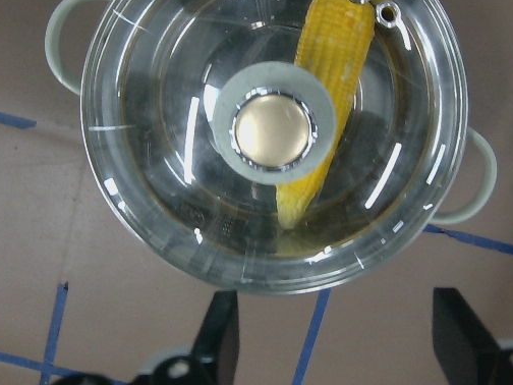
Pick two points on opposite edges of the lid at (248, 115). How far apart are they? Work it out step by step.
Actual size ≈ 24.2 cm
Edge pixels: (100, 190), (447, 16)
Size in the image = sqrt((447 - 100)^2 + (190 - 16)^2) = 388 px
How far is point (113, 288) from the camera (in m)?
0.457
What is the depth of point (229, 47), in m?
0.391
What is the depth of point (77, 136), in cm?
43.2
